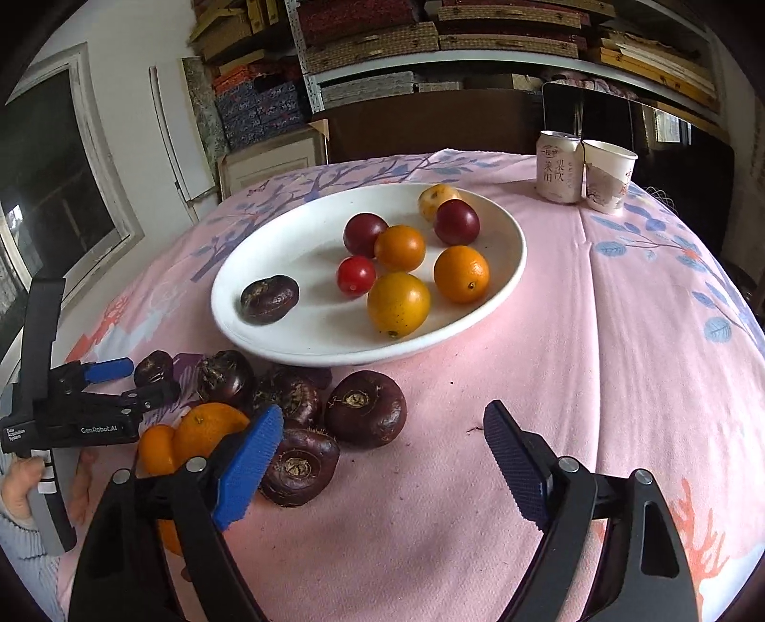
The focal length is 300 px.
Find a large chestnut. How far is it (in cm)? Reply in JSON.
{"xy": [366, 407], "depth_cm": 13.6}
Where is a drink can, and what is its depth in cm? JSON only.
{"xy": [560, 168], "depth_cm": 27.2}
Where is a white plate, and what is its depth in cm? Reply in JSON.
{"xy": [297, 239], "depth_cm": 29.8}
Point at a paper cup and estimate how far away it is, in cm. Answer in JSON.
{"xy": [607, 177], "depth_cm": 23.6}
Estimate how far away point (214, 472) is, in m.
0.066
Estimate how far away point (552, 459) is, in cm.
6.9
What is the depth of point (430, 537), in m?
0.102
